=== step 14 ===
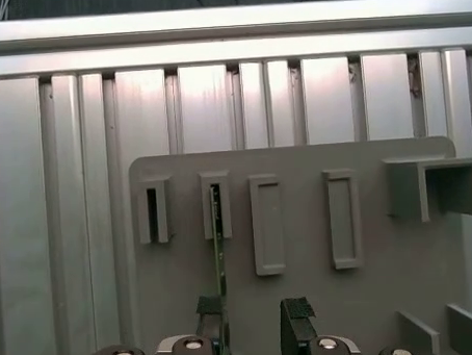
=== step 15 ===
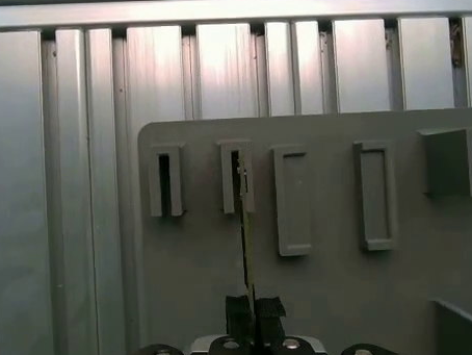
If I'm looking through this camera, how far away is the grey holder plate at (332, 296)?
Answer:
approx. 9.2 inches
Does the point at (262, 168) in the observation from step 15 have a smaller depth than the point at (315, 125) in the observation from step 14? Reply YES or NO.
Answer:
YES
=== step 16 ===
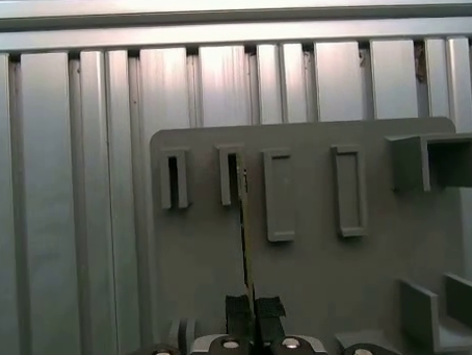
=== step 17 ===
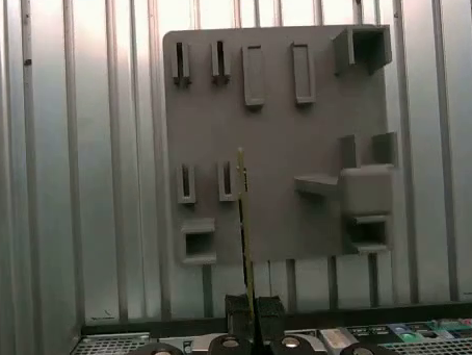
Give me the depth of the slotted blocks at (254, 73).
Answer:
approx. 14.7 inches
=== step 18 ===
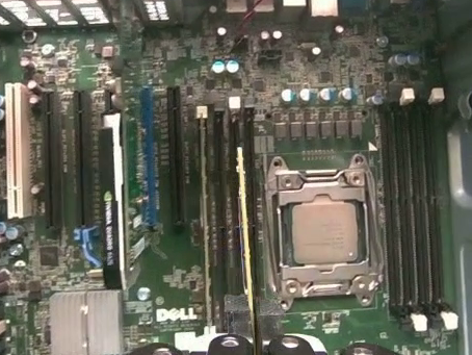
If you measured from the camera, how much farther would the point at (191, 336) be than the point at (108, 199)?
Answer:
approx. 2.9 inches
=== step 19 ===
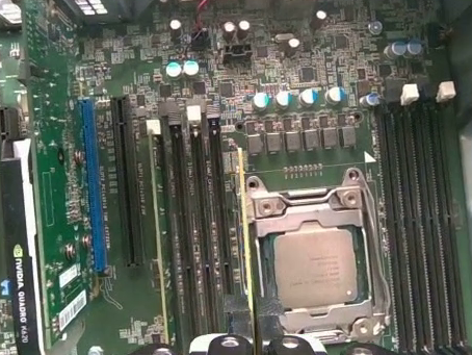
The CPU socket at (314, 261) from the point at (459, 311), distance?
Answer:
approx. 3.4 inches
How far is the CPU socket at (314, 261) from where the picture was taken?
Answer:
approx. 8.8 inches
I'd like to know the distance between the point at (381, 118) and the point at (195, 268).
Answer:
approx. 5.1 inches
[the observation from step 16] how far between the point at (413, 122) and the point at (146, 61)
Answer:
approx. 7.4 inches
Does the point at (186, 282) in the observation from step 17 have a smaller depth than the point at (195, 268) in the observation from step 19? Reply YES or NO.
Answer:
NO
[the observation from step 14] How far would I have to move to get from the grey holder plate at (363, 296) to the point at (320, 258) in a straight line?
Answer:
approx. 1.4 inches
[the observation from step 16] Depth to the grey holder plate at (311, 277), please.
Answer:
approx. 10.9 inches
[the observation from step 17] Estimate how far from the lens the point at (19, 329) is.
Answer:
approx. 14.9 inches
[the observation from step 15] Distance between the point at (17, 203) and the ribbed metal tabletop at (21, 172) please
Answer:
approx. 0.7 inches
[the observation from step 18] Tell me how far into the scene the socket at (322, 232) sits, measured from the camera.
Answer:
approx. 10.9 inches
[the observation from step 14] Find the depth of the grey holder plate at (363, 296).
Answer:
approx. 10.3 inches
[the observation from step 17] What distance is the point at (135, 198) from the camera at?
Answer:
approx. 15.1 inches
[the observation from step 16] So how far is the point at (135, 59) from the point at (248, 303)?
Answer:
approx. 7.6 inches
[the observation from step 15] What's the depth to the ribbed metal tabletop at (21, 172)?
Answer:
approx. 9.0 inches
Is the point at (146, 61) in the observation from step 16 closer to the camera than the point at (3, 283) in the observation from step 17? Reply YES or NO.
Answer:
YES
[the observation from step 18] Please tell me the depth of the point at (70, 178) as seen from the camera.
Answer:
approx. 10.7 inches
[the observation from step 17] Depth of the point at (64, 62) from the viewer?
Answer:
approx. 14.9 inches
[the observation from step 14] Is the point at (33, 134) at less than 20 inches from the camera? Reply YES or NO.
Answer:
YES
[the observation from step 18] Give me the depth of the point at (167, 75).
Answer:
approx. 10.8 inches
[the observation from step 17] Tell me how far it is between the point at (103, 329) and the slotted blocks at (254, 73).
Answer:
approx. 10.7 inches
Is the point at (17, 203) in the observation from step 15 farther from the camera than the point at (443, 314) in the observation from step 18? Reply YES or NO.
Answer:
NO
